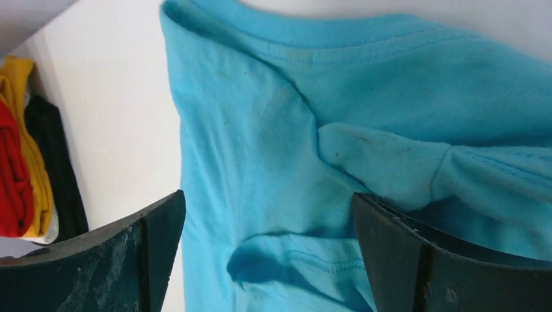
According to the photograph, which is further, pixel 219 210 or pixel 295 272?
pixel 219 210

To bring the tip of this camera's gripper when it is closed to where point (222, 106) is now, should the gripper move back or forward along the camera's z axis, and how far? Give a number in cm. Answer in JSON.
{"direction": "forward", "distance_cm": 2.3}

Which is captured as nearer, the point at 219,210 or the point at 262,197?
the point at 262,197

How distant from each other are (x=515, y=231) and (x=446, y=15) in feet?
0.286

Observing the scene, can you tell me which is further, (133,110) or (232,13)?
(133,110)

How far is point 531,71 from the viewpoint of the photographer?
0.311 feet

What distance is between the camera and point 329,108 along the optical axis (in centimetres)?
13.7

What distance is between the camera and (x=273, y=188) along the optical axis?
16.1cm

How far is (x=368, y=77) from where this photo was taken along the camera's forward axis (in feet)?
0.406

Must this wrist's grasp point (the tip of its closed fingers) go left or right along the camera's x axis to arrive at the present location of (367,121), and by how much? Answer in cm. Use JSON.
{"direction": "right", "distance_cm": 4.6}

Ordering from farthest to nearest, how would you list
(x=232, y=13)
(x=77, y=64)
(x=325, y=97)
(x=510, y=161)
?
(x=77, y=64) → (x=232, y=13) → (x=325, y=97) → (x=510, y=161)

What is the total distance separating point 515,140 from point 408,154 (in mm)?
36

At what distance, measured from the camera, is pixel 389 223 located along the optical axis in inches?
4.03

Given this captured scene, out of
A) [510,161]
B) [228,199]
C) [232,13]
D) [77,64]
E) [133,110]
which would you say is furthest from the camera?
[77,64]

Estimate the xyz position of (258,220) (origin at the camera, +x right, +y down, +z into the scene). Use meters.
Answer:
(-0.011, 0.038, 0.170)

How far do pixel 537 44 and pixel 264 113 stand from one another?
115mm

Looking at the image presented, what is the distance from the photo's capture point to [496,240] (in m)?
0.104

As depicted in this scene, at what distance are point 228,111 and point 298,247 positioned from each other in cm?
9.0

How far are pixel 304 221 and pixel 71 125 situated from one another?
339 millimetres

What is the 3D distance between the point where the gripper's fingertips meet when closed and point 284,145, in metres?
0.029

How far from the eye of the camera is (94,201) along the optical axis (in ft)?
1.185

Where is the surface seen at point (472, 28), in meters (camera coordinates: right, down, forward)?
(0.077, -0.051, 0.109)

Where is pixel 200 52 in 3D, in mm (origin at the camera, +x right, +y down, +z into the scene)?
(-46, -63, 169)

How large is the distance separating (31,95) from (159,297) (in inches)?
15.91

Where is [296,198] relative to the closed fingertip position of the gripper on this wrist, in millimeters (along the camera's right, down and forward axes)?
(15, 1, 2)

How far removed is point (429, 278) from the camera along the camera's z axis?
3.02 inches

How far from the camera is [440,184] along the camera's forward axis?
0.111 m
